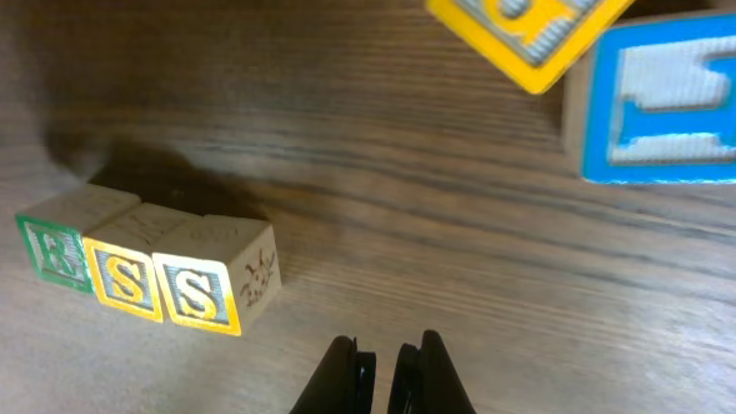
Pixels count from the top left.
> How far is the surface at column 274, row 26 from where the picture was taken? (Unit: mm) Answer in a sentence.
Seen from the camera, the surface at column 274, row 26 lies at a depth of 121 mm.
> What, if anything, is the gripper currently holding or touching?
Nothing
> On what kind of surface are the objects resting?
The objects are resting on a brown surface with a wood-grain pattern.
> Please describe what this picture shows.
The picture shows a dark gripper near several wooden letter blocks with green, yellow and blue faces, three of which stand together in a row.
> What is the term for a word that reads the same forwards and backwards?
A palindrome
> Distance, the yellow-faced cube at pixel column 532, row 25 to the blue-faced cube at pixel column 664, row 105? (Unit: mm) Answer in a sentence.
The distance of the yellow-faced cube at pixel column 532, row 25 from the blue-faced cube at pixel column 664, row 105 is about 29 mm.
